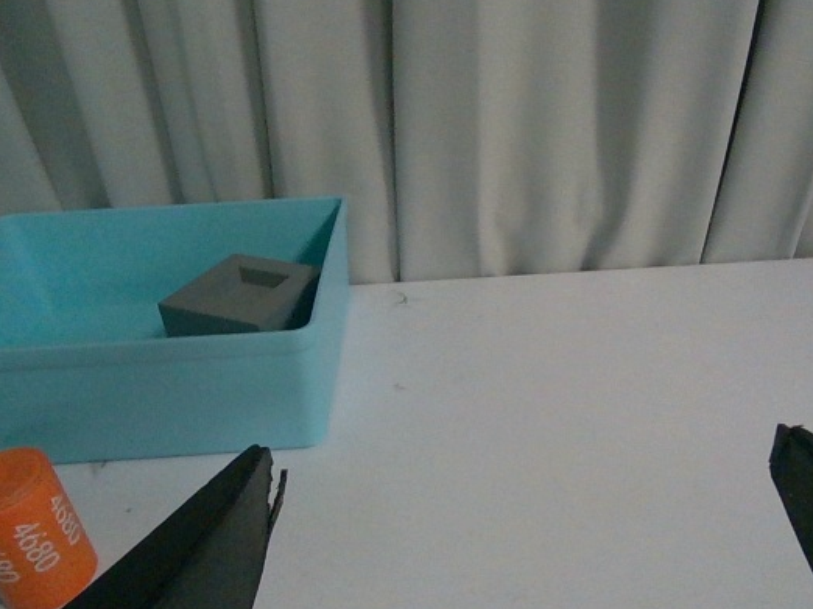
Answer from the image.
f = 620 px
Input: how much left or right till im lined up with the blue box located at (x=220, y=393)
Output: 158 millimeters to the left
Input: Say whether the arm needs to shift left or right to align with the orange cylinder.
Output: Left
Input: What's the lateral misalignment of the square-recess cube located at (x=248, y=295) relative to the jaws?
Output: 159 millimeters to the left
Input: I need the approach-axis distance from the fingertips to the blue box located at (x=220, y=393).
Output: Around 249 millimeters
Input: Find the gripper-frame vertical offset from the pointing axis to the orange cylinder.
Output: 169 millimeters down
Input: How far past the fingertips, in the pointing direction, is the orange cylinder?
Output: Around 135 millimeters
Input: What is the forward (approach-axis) distance from the jaw tips to the square-recess cube located at (x=248, y=295)?
Output: Around 333 millimeters
